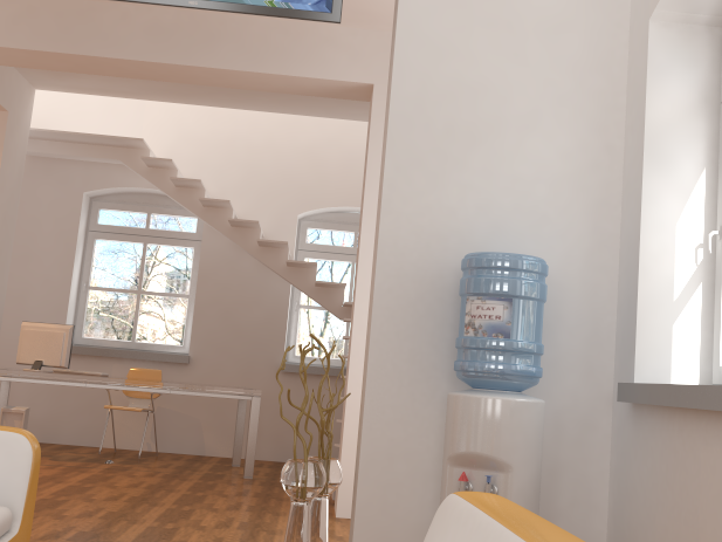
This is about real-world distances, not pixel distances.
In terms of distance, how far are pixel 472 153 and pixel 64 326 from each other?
5.40m

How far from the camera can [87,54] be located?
7252 millimetres

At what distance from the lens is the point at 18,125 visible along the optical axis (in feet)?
31.3

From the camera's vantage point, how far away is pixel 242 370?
11.0 meters

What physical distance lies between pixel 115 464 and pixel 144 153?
10.2 ft

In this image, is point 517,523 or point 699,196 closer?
point 517,523

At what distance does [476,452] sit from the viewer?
13.9 ft

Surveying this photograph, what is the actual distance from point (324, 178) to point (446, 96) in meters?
6.47

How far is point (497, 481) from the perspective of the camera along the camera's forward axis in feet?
13.9

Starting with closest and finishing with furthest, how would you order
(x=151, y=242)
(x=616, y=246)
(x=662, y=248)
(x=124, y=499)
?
(x=662, y=248)
(x=616, y=246)
(x=124, y=499)
(x=151, y=242)

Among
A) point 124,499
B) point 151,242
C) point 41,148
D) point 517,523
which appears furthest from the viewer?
point 151,242

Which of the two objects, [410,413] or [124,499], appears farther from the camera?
[124,499]

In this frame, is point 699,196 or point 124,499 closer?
point 699,196

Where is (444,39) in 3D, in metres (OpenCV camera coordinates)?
(0.39, -1.10, 4.85)

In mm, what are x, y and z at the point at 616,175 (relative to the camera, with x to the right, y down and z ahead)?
(1197, -450, 4825)

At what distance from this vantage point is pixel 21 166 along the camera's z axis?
32.1ft

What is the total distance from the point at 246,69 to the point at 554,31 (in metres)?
2.99

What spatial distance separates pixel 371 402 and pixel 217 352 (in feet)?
21.4

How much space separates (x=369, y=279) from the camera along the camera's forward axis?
719 centimetres

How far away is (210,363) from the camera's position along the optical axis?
36.1ft

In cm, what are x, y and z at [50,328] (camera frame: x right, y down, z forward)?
(-269, 49, 913)

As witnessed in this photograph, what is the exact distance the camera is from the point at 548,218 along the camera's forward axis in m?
4.79

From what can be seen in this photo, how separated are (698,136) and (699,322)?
822mm
